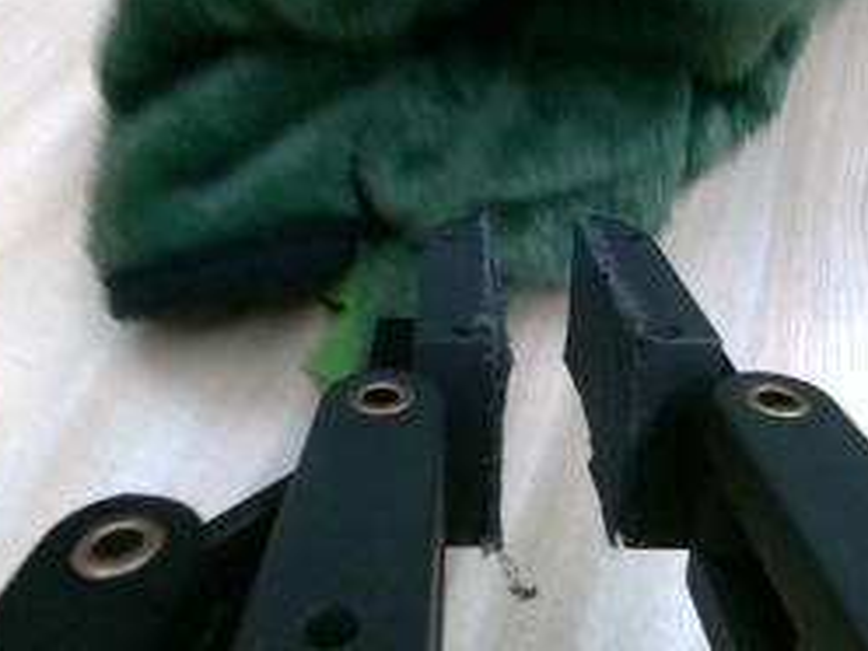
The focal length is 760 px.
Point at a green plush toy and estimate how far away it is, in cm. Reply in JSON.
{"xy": [463, 8], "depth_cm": 14.3}
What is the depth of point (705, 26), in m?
0.14
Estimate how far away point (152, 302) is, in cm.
14.1
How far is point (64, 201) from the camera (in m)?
0.17
